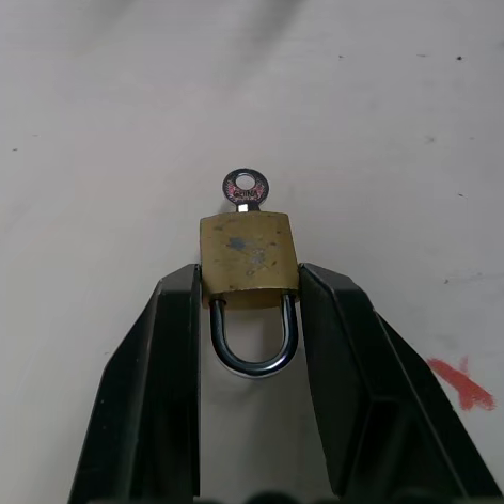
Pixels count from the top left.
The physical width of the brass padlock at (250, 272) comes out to 2.1 cm.
